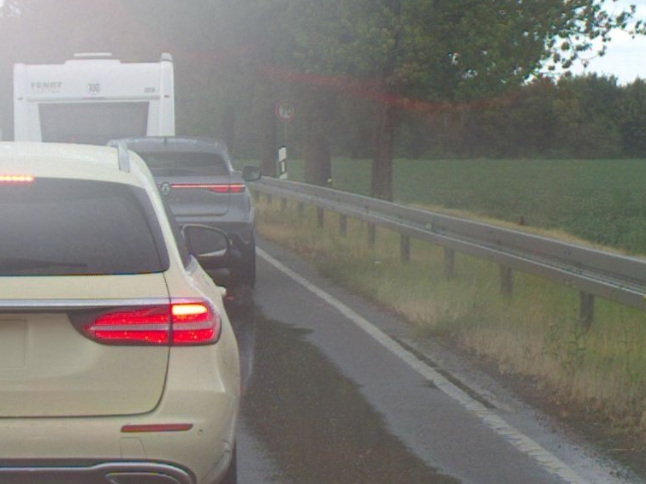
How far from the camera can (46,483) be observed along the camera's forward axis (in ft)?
31.3

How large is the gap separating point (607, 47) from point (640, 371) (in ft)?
157

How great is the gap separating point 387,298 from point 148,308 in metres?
16.9

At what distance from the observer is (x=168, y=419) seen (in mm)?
9680

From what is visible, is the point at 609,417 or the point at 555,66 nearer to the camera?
the point at 609,417

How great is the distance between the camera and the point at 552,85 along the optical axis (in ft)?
207

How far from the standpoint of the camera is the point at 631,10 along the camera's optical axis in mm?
67074

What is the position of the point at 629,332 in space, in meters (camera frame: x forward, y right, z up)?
(20.27, 2.10, -0.62)

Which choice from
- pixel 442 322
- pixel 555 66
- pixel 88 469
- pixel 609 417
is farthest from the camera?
pixel 555 66

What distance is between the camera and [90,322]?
9679mm

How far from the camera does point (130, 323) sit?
9.67 metres

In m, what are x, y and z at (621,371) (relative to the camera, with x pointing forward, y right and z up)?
(17.15, 1.73, -0.75)

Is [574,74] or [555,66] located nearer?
[574,74]

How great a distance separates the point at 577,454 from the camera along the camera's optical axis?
13.9 meters

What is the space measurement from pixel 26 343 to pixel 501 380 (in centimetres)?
858

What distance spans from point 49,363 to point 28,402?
0.52 ft

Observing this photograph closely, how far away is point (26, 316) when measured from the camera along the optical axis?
952 cm

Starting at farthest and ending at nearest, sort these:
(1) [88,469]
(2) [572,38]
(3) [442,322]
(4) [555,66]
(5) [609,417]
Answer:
1. (4) [555,66]
2. (2) [572,38]
3. (3) [442,322]
4. (5) [609,417]
5. (1) [88,469]

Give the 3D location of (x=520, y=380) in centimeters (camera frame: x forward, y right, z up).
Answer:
(1798, 120, -84)

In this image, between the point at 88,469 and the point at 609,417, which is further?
the point at 609,417

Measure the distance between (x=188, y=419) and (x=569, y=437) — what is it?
5.19 m

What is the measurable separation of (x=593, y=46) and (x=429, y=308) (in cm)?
4040

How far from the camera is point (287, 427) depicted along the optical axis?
32.0ft
